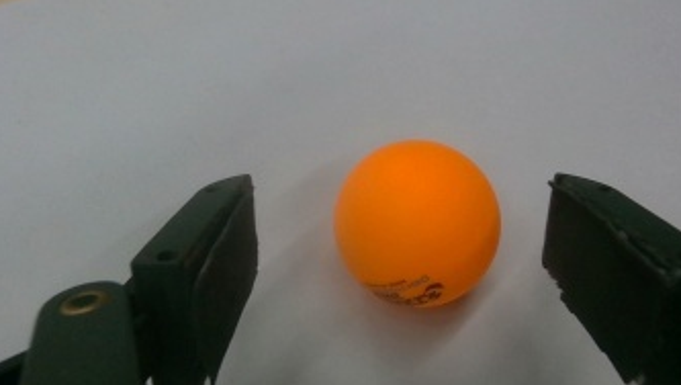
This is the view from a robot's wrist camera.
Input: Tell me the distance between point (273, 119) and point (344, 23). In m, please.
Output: 0.060m
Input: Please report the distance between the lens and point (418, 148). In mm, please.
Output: 99mm
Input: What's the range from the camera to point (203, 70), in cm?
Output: 16.2cm
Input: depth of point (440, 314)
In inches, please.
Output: 4.6in
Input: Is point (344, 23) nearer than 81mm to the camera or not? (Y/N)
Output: N
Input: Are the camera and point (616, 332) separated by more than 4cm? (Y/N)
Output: Y
